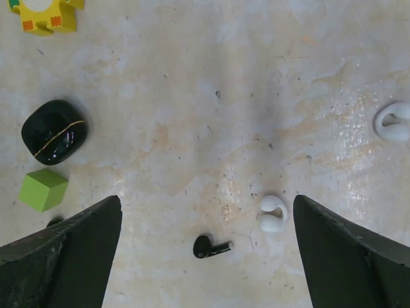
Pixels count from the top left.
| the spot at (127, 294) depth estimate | 285 millimetres. |
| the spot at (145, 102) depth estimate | 250 millimetres. |
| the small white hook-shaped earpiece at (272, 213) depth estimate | 240 millimetres. |
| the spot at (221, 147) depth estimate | 242 millimetres. |
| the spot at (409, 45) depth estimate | 202 millimetres. |
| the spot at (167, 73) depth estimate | 242 millimetres. |
